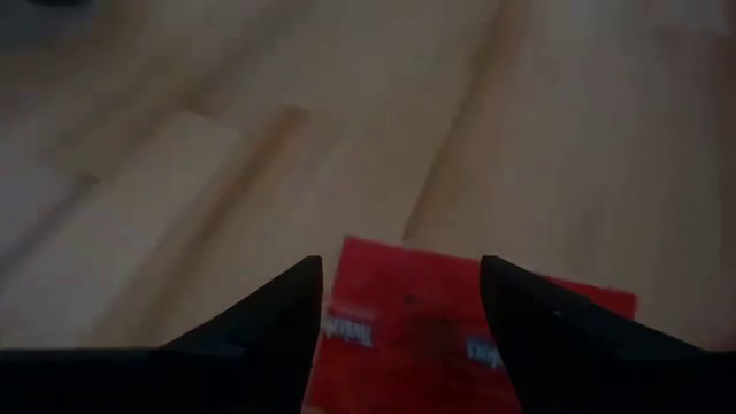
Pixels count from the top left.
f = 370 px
Operator: what is distance of the spot at (702,265) to the camera
Robot: around 15.8cm
Operator: Say the depth of the spot at (230,315).
Robot: around 6.8cm
Operator: The spot at (419,397) or the spot at (374,86): which one is farther away from the camera?
Robot: the spot at (374,86)
Operator: Can you tell how far the spot at (547,18) is from the camera?
Robot: around 24.2cm
